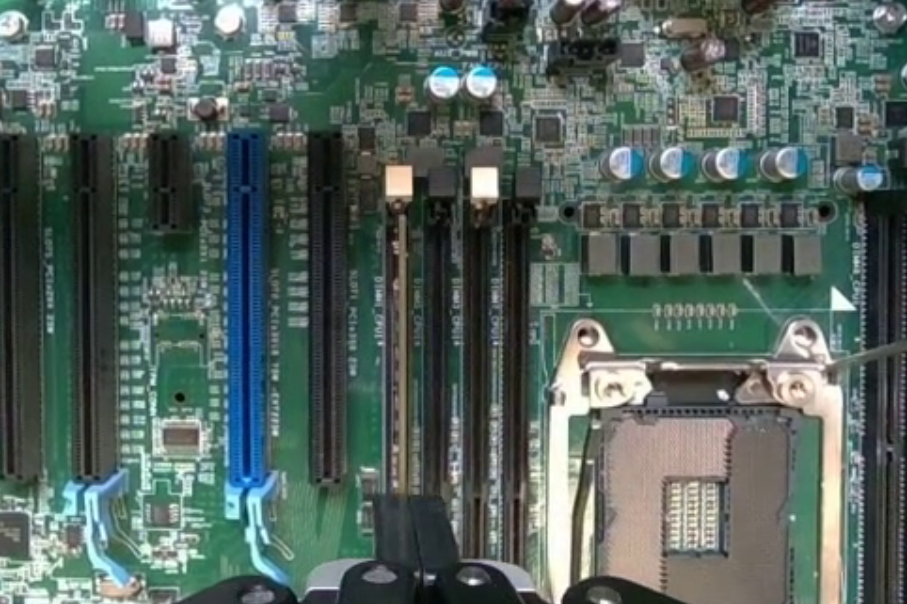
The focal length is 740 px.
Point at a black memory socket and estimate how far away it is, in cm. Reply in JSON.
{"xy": [477, 337], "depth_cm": 19.3}
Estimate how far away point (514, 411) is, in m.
0.19
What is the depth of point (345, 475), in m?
0.19
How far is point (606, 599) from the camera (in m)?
0.09
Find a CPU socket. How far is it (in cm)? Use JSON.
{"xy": [702, 501], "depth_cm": 19.1}
